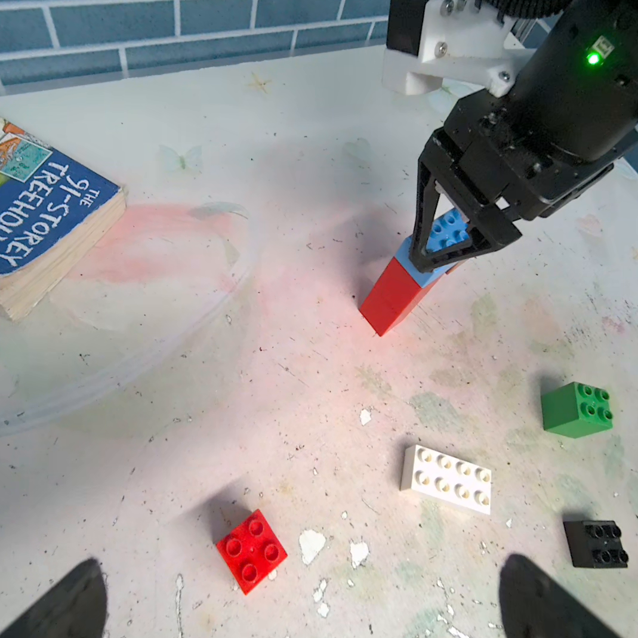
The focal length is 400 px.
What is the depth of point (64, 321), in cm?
30.5
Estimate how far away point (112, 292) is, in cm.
32.2
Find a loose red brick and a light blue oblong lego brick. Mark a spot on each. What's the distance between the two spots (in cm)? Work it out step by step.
Loose red brick: at (252, 549), depth ≈ 23.8 cm
Light blue oblong lego brick: at (445, 233), depth ≈ 25.2 cm
Offset across the image ≈ 21.4 cm
Depth offset = 25.2 − 23.8 = 1.4 cm
Straight-line distance = √(offset across the image² + depth offset²) = √(21.4² + 1.4²) = 21.4 cm
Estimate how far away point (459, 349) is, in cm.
37.0
